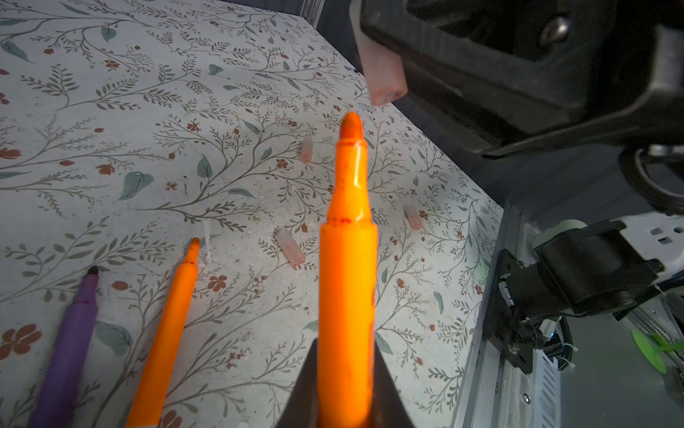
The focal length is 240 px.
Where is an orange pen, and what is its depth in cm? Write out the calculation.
Position in the image: (347, 232)
Endpoints: (319, 269), (375, 271)
Apparent span = sqrt((375 - 319)^2 + (271 - 269)^2) = 56 px
Physical span: about 1.4 cm
Depth = focal length * physical span / apparent span = 240 * 1.4 / 56 = 6.0 cm
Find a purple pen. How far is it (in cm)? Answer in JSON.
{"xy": [62, 366], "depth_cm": 13.3}
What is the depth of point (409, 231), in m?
0.356
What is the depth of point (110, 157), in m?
0.218
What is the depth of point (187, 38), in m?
0.367
